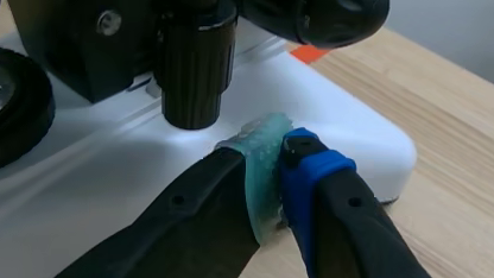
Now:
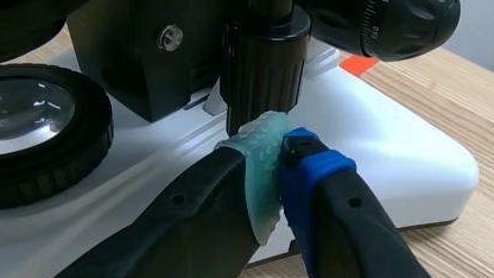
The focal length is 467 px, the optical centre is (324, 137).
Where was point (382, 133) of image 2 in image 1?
[323, 117]
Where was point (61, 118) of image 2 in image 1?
[0, 97]
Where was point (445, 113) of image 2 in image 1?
[396, 98]
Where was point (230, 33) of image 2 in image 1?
[160, 21]
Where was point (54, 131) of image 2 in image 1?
out of view
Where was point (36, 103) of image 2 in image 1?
out of view
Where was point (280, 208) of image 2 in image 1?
on the gripper
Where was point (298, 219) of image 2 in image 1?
on the gripper
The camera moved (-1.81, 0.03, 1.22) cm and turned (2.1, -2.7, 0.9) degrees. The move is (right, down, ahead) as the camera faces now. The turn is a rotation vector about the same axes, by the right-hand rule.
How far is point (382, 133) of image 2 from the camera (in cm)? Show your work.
Match in image 1: (323, 117)
Lens distortion: small
Without the rotation = (323, 117) rotated by (-2.1, 2.7, -0.9) degrees = (345, 134)
Disparity in x = 345 - 382 = -37 px
Pixels from centre = 345 - 324 = 21 px
Depth = (focal length * move right - pixels from centre * move ahead) / disparity = (467 * (-1.81) - 21 * 1.22) / (-37) = (-845.27 - 25.62) / (-37) = -870.89 / (-37) = 23.5 cm
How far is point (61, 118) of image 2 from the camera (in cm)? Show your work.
Match in image 1: (0, 97)
Lens distortion: too large to triangulate
Depth by eye ≈ 16.1 cm
